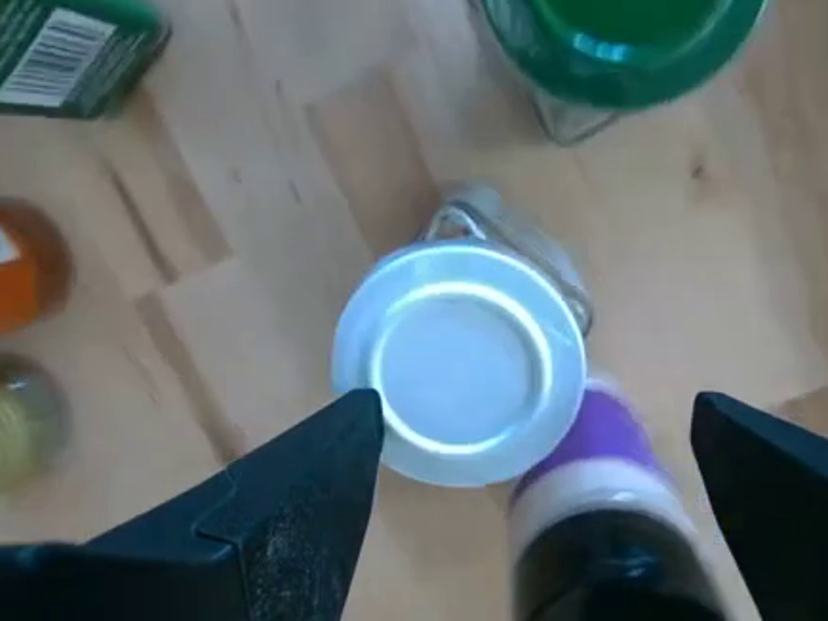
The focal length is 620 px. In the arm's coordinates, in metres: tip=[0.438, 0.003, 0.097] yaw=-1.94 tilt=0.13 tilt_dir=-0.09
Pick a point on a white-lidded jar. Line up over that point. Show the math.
White-lidded jar: at (461, 364)
Where the gripper would land: (540, 415)
Offset right in the image ≈ -0.014 m
Offset up in the image ≈ 0.009 m
Image right, in the arm's axes = (cos(yaw), sin(yaw)) = (cos(-1.94), sin(-1.94)) = (-0.361, -0.933)
Image up, in the arm's axes = (-sin(yaw), cos(yaw)) = (0.933, -0.361)
Move = offset right · image right + offset up · image up = -0.014 · (-0.361, -0.933) + 0.009 · (0.933, -0.361) = (0.013, 0.010) m
Goal = tip + move = (0.438, 0.003) + (0.013, 0.010) = (0.451, 0.013) m
Length of the move = √(0.013² + 0.010²) = 0.016 m
Lined up before moving (within 0.02 m)? 0.016 < 0.02, so yes
